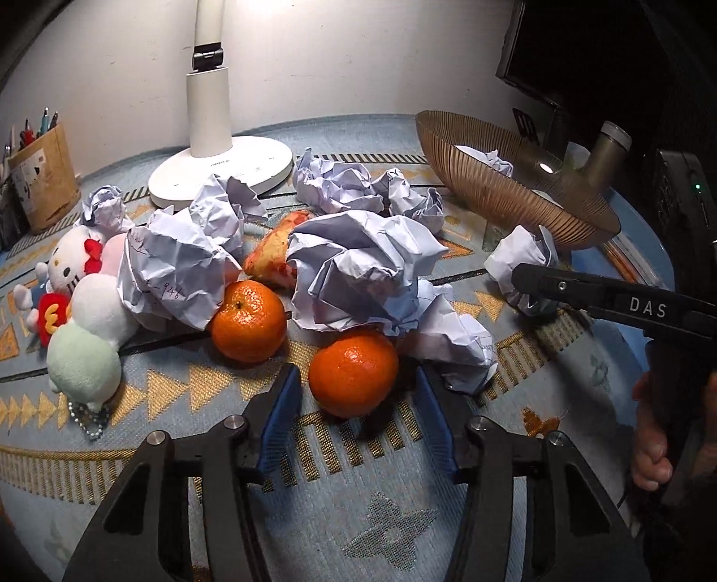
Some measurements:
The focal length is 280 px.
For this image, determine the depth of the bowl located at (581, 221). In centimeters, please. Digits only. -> 15.1
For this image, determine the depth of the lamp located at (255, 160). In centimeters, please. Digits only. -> 23.7
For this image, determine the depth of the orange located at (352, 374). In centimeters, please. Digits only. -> 9.8
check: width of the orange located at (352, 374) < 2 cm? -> no
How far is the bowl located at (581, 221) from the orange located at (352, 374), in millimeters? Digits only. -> 201
